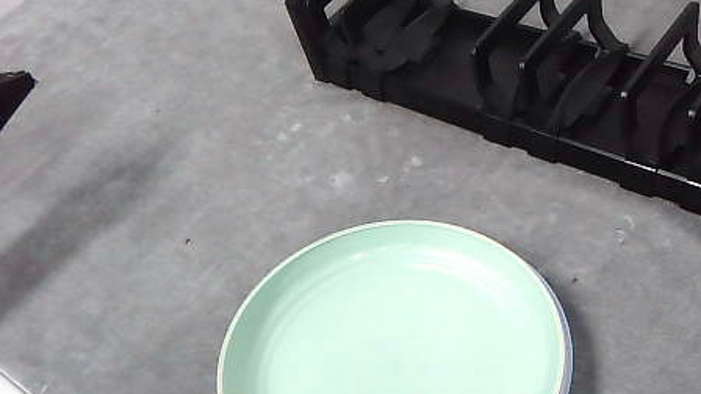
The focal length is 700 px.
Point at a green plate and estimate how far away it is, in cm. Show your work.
Location: (395, 354)
Edge pixels: (218, 368), (571, 373)
Apparent size = √((571 - 218)² + (373 - 368)²) = 353 px
True size ≈ 21.0 cm
Distance = focal length · true size / apparent size = 700 · 21.0 / 353 = 41.6 cm
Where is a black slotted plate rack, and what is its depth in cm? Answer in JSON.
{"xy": [581, 71], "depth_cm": 54.9}
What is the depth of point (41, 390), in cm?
49.2
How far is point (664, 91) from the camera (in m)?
0.526
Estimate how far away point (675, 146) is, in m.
0.486
